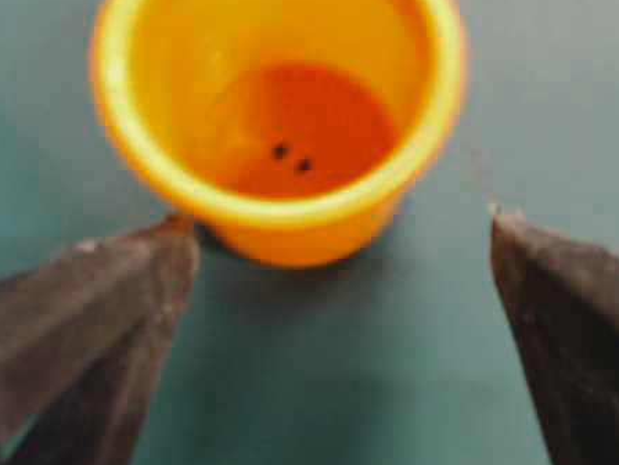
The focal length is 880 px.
How do the point at 549,370 and the point at 518,50 compare, which is closer to the camera?
The point at 549,370 is closest.
At what distance from the camera does the point at 40,110 appear?
Roughly 19.7 cm from the viewpoint.
How far does the point at 57,195 lie from the point of view of this shot?
19.0 cm from the camera.
What's the z-distance of the point at 531,67 from the camera?
It's roughly 19.8 cm from the lens.
Can you tell how far the point at 54,224 is from the camera?
It's about 18.8 cm away.
What's the z-distance of the point at 324,31 from the camera?
Around 16.5 cm.
How much is the distance from the point at 324,31 to the point at 531,67?
Approximately 5.8 cm.
